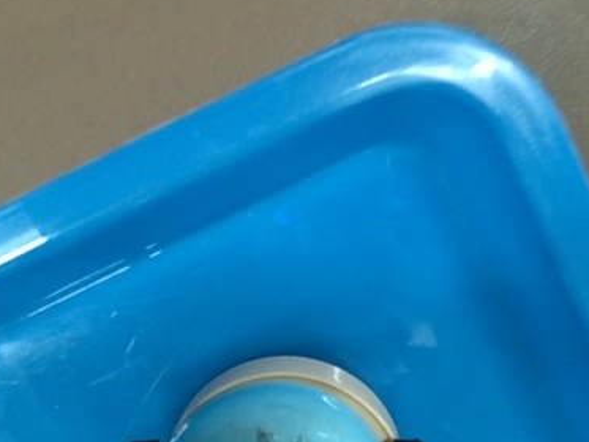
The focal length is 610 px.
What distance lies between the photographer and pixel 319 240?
16.9 cm

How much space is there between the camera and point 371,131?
15.6 cm

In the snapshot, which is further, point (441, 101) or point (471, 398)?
point (471, 398)

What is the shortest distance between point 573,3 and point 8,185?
0.165 metres

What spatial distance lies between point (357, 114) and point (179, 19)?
61 mm

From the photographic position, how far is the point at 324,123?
14.3 cm

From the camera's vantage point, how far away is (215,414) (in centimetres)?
14.2

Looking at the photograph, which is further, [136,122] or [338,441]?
[136,122]

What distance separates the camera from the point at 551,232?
0.139 meters

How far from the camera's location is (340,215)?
0.552 ft

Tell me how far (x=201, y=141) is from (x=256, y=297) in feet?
0.168

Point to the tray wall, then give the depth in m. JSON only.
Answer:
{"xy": [439, 70], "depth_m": 0.138}

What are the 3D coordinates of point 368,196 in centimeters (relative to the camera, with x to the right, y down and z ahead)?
(2.0, -0.7, 16.8)

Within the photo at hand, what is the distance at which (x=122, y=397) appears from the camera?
17.2 cm

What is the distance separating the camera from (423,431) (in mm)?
170

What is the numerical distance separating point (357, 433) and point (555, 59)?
114 millimetres

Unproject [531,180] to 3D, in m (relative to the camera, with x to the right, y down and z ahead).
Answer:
(0.054, -0.009, 0.138)
